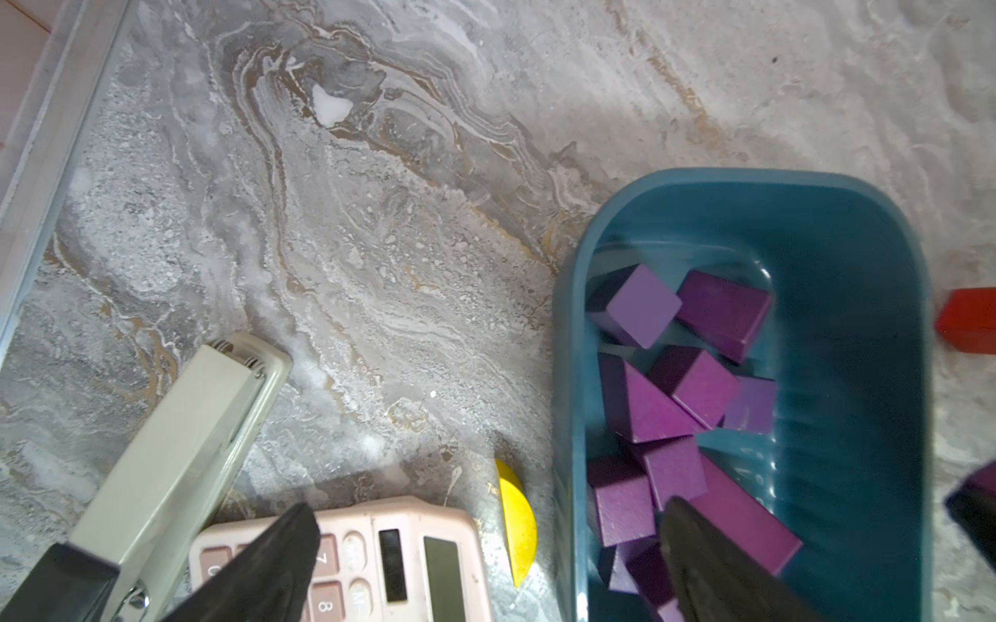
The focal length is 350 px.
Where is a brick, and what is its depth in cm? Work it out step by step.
Pixel: (695, 385)
Edges: (676, 403), (715, 359)
Span in pixels = √((715 - 676)² + (403 - 359)²) = 59 px
Actual span ≈ 2.9 cm
Distance from the camera = focal length · actual span / span in pixels = 350 · 2.9 / 59 = 17.2 cm
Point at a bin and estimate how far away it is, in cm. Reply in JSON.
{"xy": [861, 227], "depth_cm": 16.0}
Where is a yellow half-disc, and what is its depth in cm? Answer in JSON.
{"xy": [517, 523], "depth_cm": 17.2}
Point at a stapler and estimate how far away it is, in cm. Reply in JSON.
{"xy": [178, 456], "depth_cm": 14.0}
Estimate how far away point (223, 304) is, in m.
0.178
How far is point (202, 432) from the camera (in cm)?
14.3
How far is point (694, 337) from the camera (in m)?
0.209
